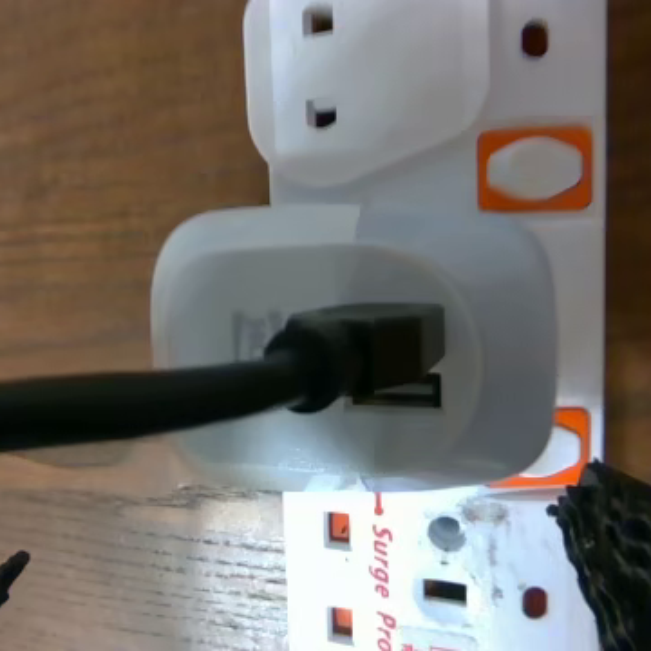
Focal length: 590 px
The sideways and vertical offset from the gripper's axis to the white adapter seen at [255, 263] is 0 mm right and 40 mm up.
Counting only the direction the gripper points, the white adapter seen at [255, 263] is ahead of the jaw tips by 21 mm.
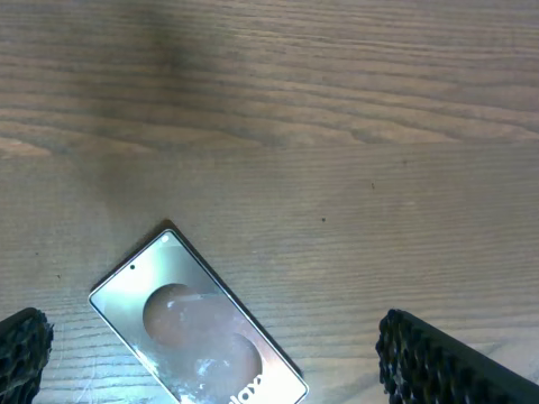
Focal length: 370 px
Counting only the direction the gripper points, the phone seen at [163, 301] is ahead of the jaw tips by 131 mm.
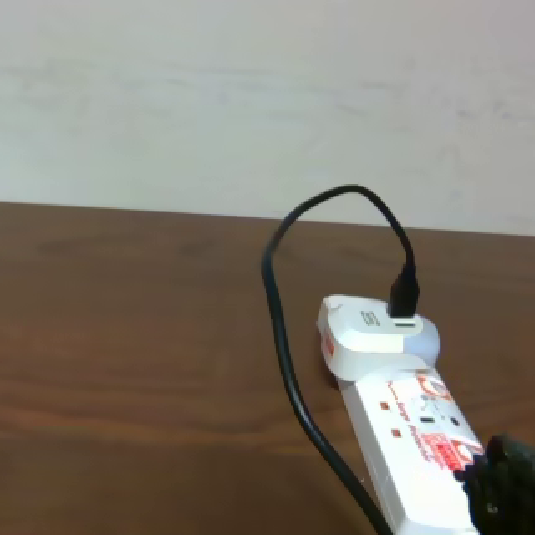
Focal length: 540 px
Counting only the direction the gripper points, the white adapter is ahead of the jaw tips by 176 mm.
